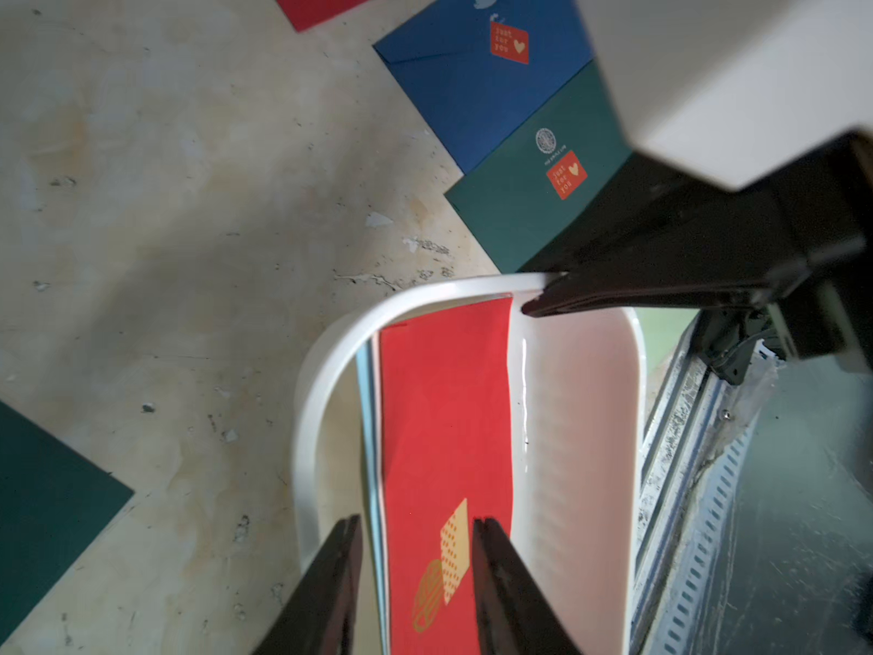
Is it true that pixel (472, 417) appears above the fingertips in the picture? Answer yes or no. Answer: Yes
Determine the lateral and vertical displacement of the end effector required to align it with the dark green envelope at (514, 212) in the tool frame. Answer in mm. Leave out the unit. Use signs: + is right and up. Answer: [74, 31]
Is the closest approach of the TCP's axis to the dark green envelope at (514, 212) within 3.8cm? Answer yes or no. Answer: No
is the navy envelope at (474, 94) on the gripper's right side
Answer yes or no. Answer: Yes
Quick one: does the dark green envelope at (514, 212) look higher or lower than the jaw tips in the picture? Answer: Higher
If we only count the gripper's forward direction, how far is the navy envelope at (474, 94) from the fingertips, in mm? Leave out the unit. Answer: 284
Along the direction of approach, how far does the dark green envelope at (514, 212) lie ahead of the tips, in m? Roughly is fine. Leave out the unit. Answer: 0.25
